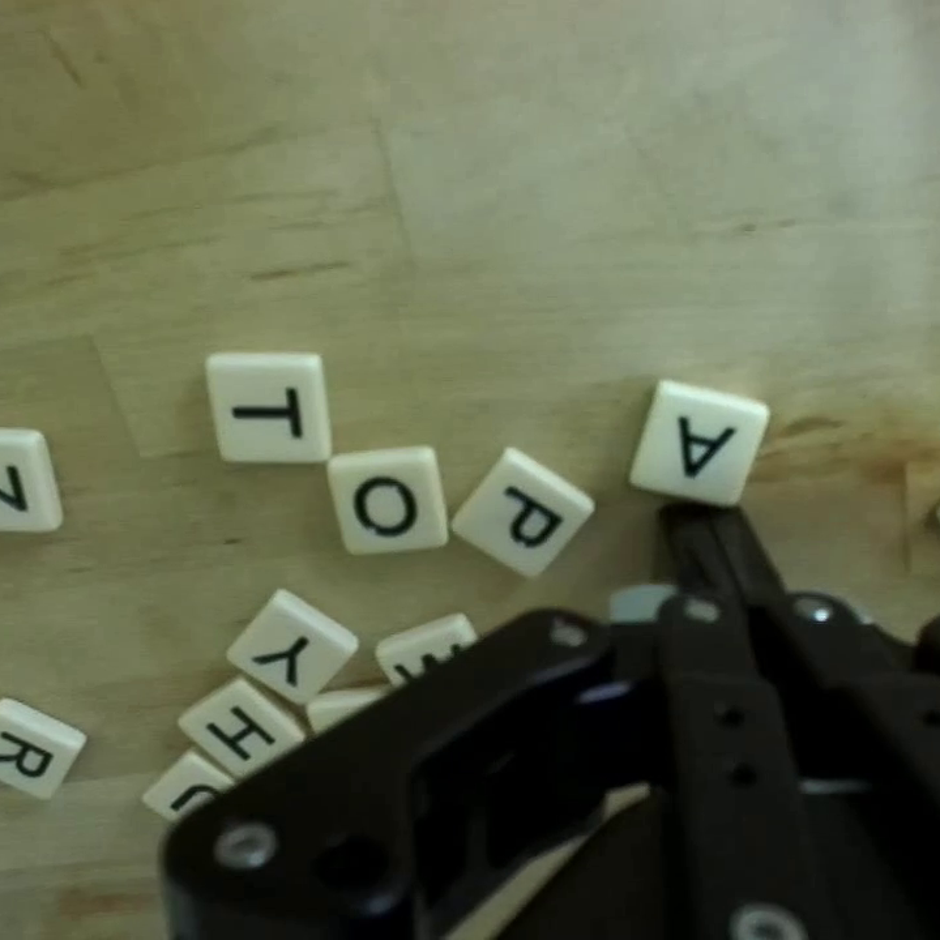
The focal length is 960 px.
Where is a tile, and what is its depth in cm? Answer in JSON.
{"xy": [700, 441], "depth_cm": 16.0}
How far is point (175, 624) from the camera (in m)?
0.185
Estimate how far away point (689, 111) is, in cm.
13.9
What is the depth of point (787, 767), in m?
0.090
